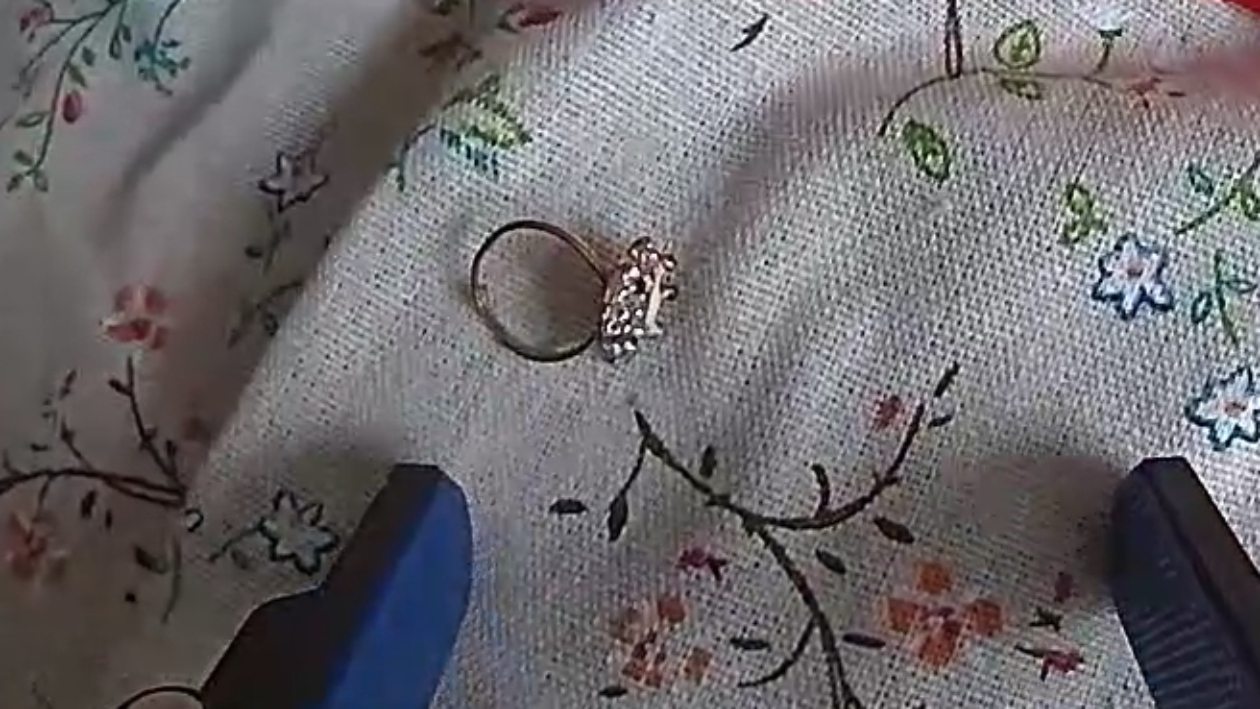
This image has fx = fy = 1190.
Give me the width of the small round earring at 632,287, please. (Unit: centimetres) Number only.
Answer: 1.4
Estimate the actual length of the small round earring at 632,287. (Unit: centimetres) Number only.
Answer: 2.3
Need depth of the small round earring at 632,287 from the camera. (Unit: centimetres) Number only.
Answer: 13.0
